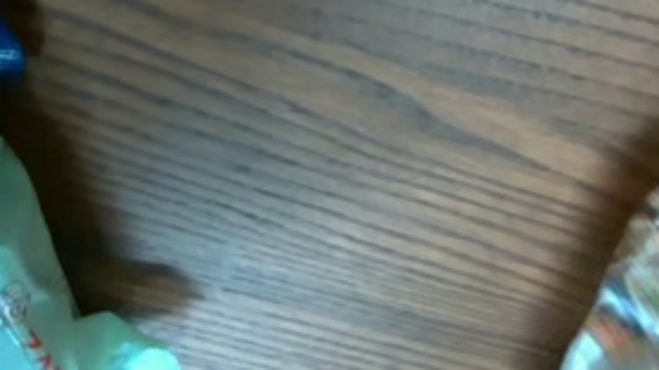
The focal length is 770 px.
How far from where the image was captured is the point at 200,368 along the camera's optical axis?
250 mm

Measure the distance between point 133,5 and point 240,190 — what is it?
5.8 centimetres

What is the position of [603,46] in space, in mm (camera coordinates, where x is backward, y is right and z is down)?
(-206, 76, -39)

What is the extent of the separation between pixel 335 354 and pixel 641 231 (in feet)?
0.336

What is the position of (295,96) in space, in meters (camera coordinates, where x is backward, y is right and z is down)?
(-0.211, -0.009, -0.024)

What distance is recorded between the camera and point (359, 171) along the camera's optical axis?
0.727ft

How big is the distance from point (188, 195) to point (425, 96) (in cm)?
7.2

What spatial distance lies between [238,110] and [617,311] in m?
0.125

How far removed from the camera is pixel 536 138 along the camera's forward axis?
21.8 centimetres

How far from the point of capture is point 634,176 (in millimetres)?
224

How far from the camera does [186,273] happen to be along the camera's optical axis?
23.5 cm

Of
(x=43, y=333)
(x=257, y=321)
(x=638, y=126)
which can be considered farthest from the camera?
(x=257, y=321)

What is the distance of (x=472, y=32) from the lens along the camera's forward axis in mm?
204

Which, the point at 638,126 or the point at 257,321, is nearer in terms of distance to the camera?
the point at 638,126

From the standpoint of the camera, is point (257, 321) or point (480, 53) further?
point (257, 321)

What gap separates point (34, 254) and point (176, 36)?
63 millimetres

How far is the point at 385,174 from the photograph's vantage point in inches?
8.75

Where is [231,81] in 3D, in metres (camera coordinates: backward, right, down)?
(-0.209, -0.025, -0.028)

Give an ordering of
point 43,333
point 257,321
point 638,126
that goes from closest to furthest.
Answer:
point 43,333 < point 638,126 < point 257,321

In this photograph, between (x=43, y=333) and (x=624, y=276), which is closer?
(x=43, y=333)

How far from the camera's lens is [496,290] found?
240 mm

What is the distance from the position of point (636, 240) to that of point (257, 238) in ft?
0.367

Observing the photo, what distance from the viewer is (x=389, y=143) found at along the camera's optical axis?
218mm
